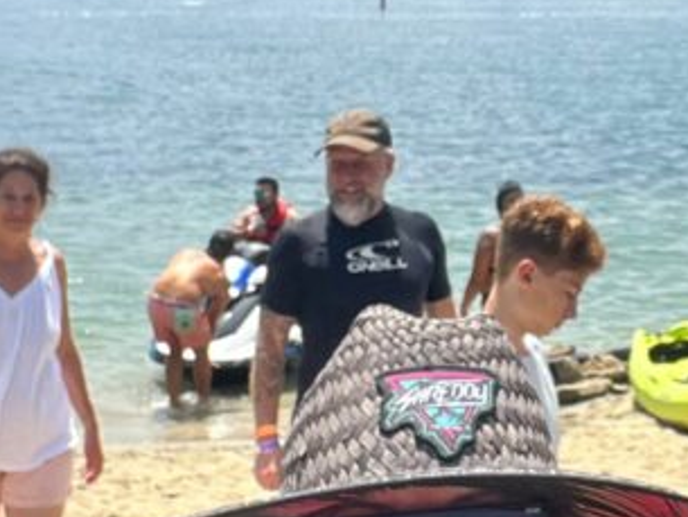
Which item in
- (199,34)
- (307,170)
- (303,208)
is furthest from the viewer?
(199,34)

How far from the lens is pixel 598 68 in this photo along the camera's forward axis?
48578mm

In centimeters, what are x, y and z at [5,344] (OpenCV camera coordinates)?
(-100, 25, 582)

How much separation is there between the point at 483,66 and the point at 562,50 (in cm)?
629

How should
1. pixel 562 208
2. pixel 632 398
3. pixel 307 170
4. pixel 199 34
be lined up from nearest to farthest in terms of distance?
pixel 562 208, pixel 632 398, pixel 307 170, pixel 199 34

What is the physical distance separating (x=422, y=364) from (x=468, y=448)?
12cm

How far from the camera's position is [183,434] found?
13.0 m

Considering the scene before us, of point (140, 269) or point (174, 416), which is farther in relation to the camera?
point (140, 269)

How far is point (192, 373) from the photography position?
14.1 metres

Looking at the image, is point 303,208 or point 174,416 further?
point 303,208

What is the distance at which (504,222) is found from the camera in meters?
5.02

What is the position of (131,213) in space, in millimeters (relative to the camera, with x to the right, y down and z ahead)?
(-2645, -567, 24411)

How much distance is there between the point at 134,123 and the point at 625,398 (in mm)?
23644

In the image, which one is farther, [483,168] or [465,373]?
[483,168]

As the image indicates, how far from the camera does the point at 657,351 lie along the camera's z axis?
42.5 feet

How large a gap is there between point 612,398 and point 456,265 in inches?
289

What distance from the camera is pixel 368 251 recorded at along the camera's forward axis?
5724 mm

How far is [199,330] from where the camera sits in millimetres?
13689

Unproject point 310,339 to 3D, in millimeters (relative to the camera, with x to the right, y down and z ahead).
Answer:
(-98, 239, 5665)

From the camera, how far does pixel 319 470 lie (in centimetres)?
200

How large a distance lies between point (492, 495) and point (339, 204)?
3.81m

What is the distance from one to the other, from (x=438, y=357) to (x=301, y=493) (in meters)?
0.21

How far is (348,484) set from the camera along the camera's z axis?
193 centimetres
